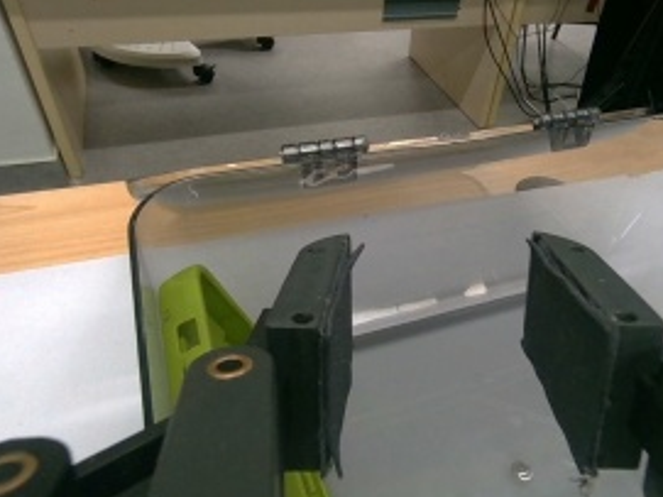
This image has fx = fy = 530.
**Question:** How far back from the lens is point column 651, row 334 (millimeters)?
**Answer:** 70 millimeters.

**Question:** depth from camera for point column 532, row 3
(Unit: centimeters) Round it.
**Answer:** 139 centimeters.

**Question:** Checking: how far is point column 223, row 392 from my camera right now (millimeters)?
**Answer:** 66 millimeters.

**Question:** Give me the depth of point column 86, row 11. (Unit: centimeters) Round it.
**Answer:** 117 centimeters.

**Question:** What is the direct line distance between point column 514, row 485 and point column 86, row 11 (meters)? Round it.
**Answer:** 1.28 meters.

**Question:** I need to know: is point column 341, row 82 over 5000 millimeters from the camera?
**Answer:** Nope.

